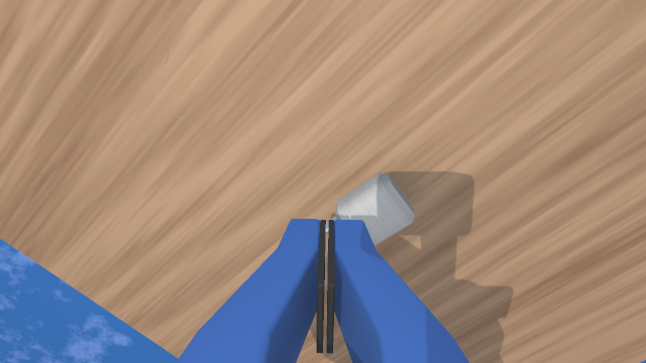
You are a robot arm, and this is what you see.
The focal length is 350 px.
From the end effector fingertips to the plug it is 44mm.
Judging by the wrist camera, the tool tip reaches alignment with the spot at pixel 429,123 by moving up.
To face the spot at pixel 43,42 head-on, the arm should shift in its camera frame up.
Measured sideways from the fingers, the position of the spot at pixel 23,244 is 165mm left.
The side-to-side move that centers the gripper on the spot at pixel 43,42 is 120mm left.
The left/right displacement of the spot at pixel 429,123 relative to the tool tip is 44mm right.
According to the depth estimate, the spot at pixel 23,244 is 191mm from the camera.
